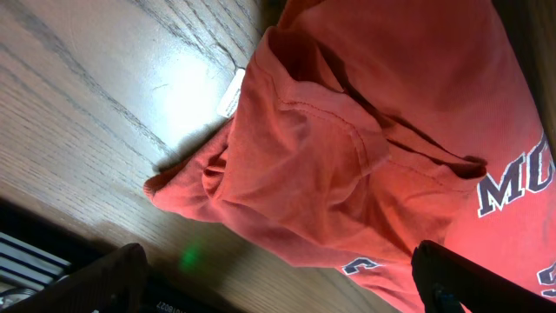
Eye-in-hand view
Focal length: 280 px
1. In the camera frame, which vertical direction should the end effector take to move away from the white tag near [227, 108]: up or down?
down
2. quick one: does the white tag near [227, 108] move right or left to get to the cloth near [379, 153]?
right
